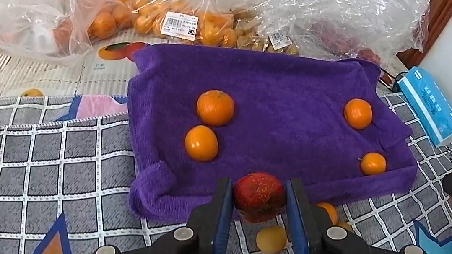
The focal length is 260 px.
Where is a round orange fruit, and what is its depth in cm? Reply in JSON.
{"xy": [201, 143], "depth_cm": 23.3}
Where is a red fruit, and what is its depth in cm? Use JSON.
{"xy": [259, 195], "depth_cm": 10.9}
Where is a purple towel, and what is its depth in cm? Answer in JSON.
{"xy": [287, 129], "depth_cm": 31.2}
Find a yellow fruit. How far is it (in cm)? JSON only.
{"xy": [271, 239], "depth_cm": 20.4}
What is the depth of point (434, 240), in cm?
26.1
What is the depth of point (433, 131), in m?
0.392
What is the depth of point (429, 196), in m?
0.300
